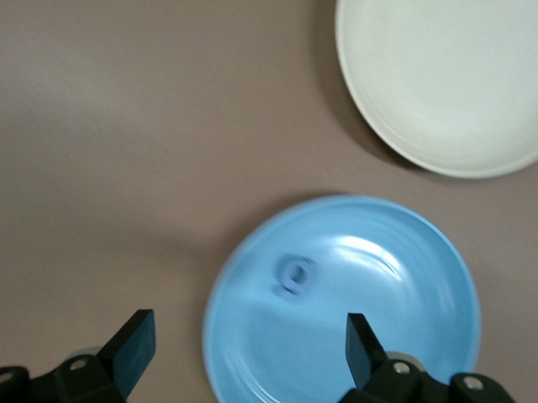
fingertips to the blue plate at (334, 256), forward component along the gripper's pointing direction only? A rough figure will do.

Roughly 8 centimetres

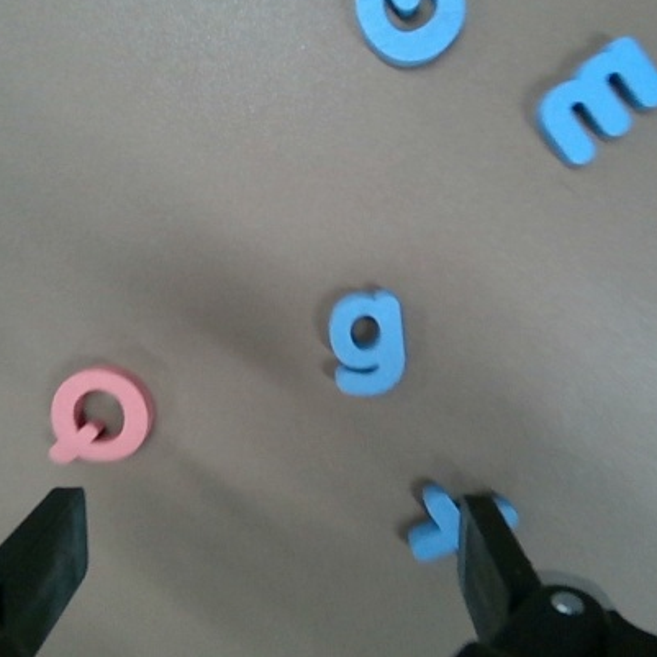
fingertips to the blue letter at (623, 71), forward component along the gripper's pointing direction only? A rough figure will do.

Roughly 4 centimetres

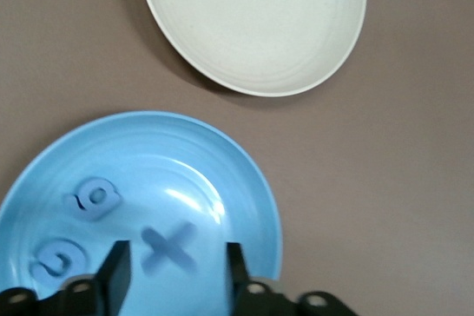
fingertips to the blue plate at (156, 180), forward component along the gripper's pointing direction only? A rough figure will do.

Roughly 9 centimetres

